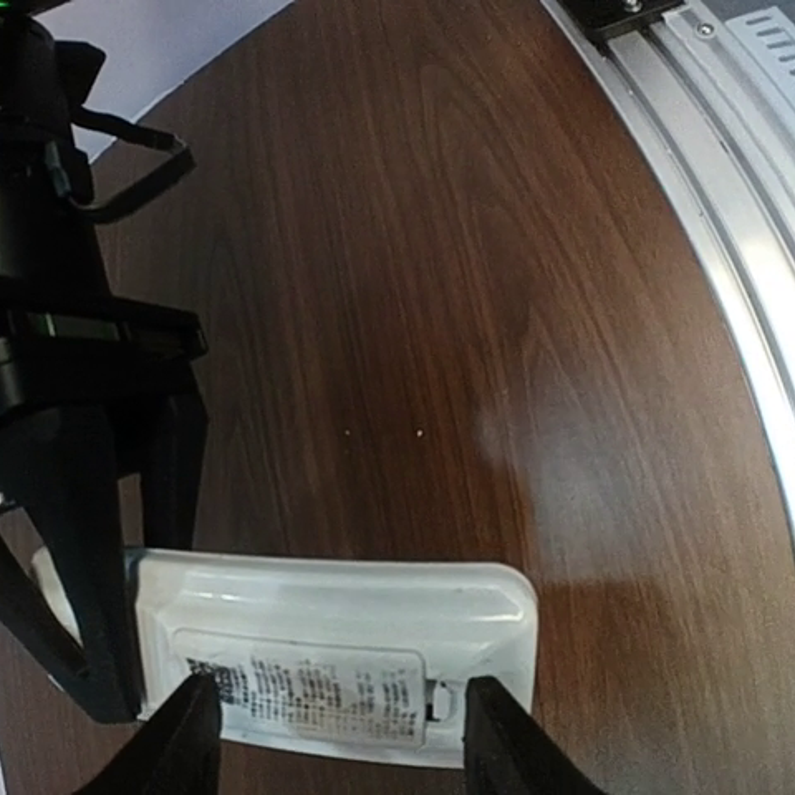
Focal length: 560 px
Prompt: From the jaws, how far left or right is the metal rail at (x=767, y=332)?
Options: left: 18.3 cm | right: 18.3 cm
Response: right: 18.3 cm

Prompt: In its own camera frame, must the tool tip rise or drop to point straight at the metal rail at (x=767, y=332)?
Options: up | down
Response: up

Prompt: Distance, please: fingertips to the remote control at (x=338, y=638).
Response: 1.3 cm

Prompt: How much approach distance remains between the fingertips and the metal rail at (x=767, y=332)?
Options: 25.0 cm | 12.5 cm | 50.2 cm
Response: 12.5 cm

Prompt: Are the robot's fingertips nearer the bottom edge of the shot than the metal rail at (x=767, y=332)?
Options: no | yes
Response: yes

